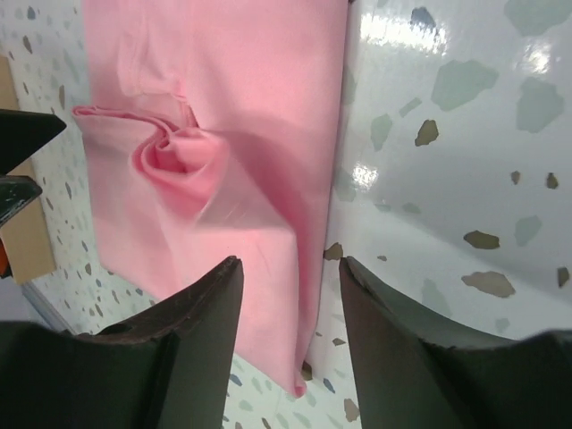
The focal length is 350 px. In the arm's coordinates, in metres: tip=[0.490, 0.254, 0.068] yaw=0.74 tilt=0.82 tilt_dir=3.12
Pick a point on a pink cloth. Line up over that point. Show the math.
Pink cloth: at (256, 78)
Where the gripper would land: (352, 225)
Gap right in the picture ≈ -0.054 m
Gap up in the picture ≈ 0.075 m
Picture right, in the arm's axes = (cos(yaw), sin(yaw)) = (cos(0.74), sin(0.74)) = (0.738, 0.674)
Picture up, in the arm's axes = (-sin(yaw), cos(yaw)) = (-0.674, 0.738)
Move = gap right * picture right + gap up * picture up = -0.054 * (0.738, 0.674) + 0.075 * (-0.674, 0.738) = (-0.090, 0.019) m
Goal = tip + move = (0.490, 0.254) + (-0.090, 0.019) = (0.400, 0.273) m
Distance to move = sqrt((-0.090)^2 + 0.019^2) = 0.092 m
Lined up before moving (within 0.02 m)? 0.092 >= 0.02, so no
